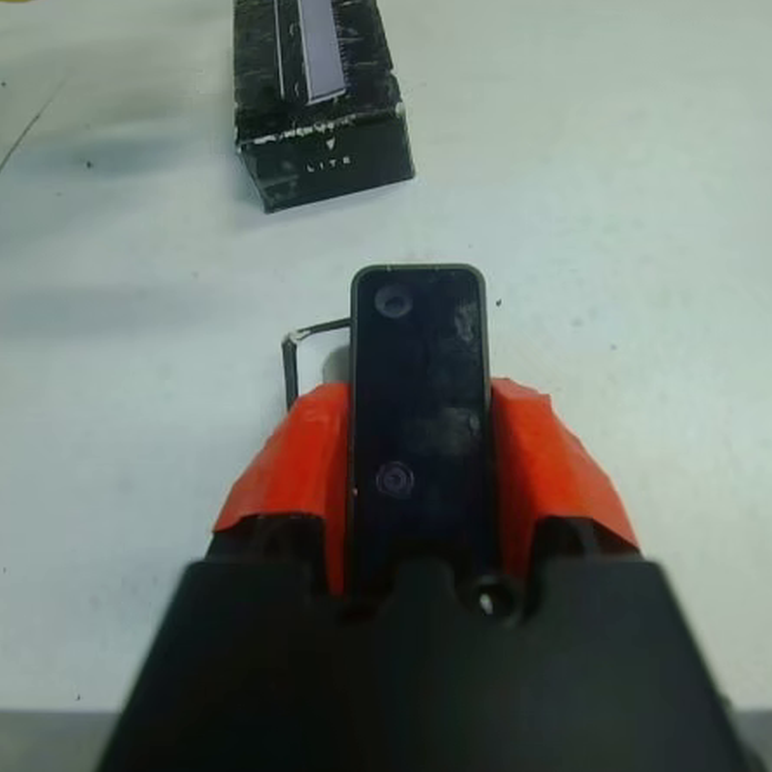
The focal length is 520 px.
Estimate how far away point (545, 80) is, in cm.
18.4
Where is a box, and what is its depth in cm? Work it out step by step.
Pixel: (316, 91)
Edges: (237, 104), (394, 78)
Size in pixels = sqrt((394 - 237)^2 + (104 - 78)^2) = 159 px
Real size ≈ 5.1 cm
Distance = focal length * real size / size in pixels = 520 * 5.1 / 159 = 16.7 cm
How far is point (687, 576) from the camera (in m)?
0.115
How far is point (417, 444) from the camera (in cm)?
11.3
